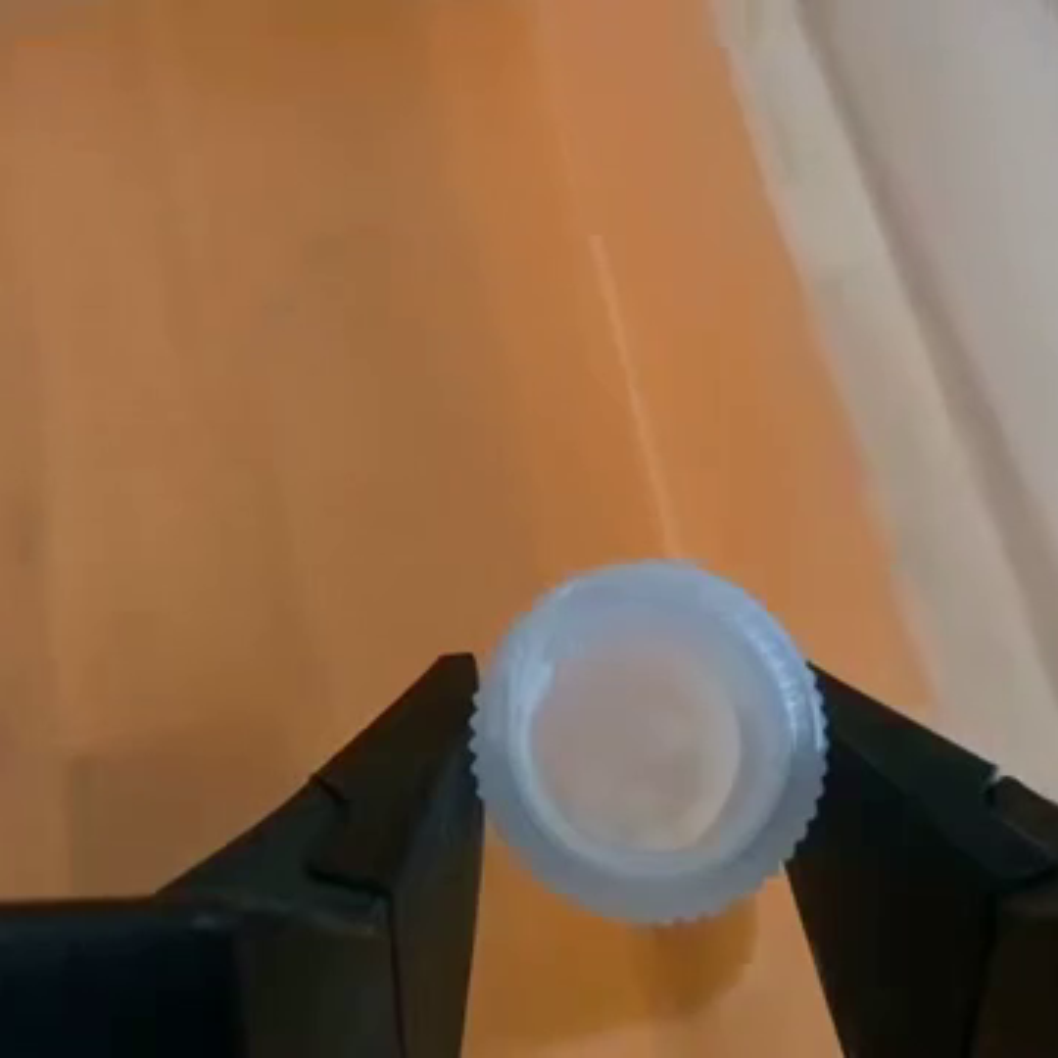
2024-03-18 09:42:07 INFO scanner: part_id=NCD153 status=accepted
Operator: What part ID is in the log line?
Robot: NCD153
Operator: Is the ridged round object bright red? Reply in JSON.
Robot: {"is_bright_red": false, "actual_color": "translucent bluish white"}
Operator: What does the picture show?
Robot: A black two-fingered gripper holds a translucent, ridged plastic cap above an orange-brown wooden surface.
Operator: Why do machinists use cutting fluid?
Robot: It cools and lubricates the tool and workpiece during cutting.
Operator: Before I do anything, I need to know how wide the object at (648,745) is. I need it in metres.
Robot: About 0.031 meters.
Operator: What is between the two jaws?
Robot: A round plastic cap
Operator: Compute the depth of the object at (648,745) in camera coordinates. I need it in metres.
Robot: About 0.086 meters.
